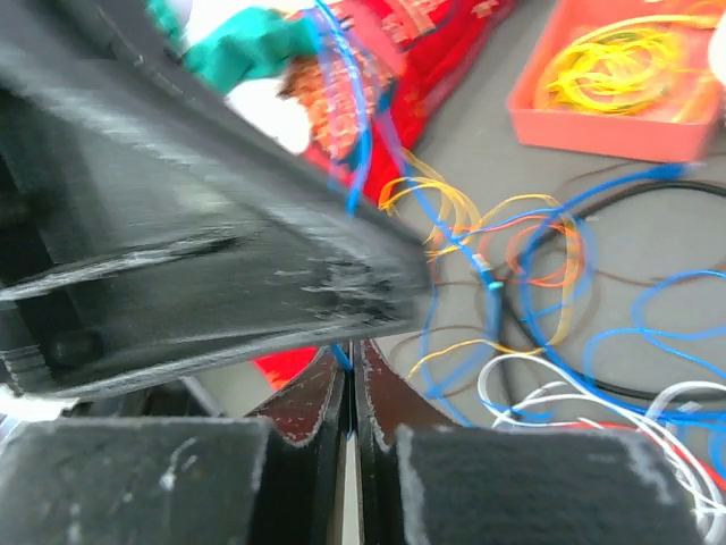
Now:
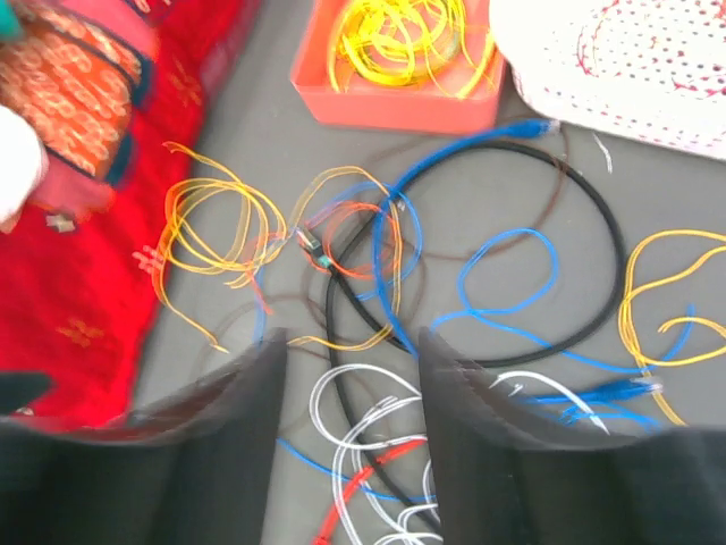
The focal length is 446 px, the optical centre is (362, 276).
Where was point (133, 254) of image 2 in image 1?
hidden
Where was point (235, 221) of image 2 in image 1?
[432, 215]
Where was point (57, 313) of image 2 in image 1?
hidden
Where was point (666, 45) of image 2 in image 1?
out of view
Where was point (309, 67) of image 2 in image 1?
[523, 94]
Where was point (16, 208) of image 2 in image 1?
hidden
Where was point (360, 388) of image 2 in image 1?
[526, 373]
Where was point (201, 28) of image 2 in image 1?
[435, 61]
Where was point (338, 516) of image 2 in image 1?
hidden
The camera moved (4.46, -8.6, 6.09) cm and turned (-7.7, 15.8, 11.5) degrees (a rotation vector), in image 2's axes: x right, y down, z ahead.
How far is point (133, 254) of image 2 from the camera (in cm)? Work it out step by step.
Same point in image 1: hidden, so can't triangulate
Depth ≈ 41.7 cm
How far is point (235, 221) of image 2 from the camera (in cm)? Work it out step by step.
Same point in image 1: (432, 215)
Lens distortion: small
Without the rotation = (432, 215) rotated by (7.7, -15.8, -11.5) degrees = (289, 152)
Parallax in y = 152 − 221 = -69 px
Pixels from centre = 152 − 276 = -124 px
Depth = (focal length × move down − pixels from centre × move ahead) / parallax = (446 × (-8.6) − (-124) × 6.09) / (-69) = (-3835.6 − (-755.16)) / (-69) = -3080.44 / (-69) = 44.6 cm
